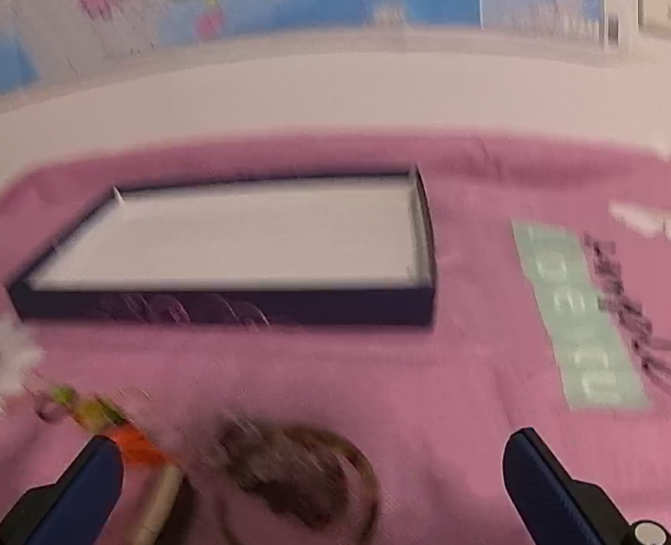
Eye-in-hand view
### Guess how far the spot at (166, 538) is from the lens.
About 14.4 cm.

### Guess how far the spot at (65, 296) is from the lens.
About 27.7 cm.

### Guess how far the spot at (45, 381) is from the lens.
About 23.9 cm.

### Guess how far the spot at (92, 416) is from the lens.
About 20.8 cm.

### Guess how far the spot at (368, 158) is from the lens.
About 47.5 cm.

